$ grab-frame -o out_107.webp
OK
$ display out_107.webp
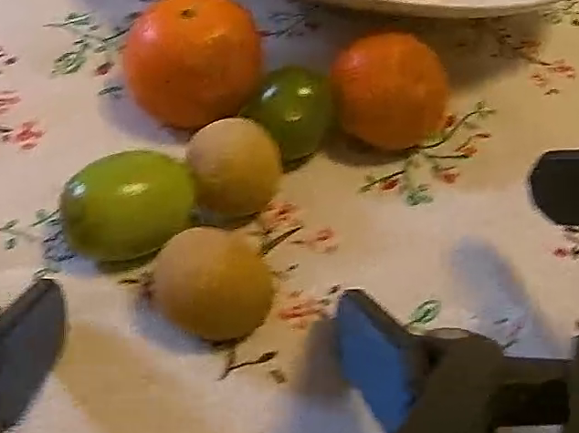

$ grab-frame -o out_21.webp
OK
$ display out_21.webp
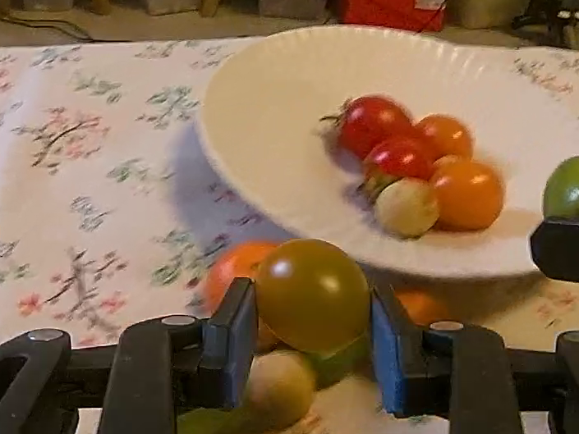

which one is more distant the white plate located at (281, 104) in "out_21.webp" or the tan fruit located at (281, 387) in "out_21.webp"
the white plate
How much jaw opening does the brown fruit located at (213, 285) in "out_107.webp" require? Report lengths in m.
0.029 m
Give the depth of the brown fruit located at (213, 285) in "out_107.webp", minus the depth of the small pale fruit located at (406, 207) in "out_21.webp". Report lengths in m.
-0.112 m
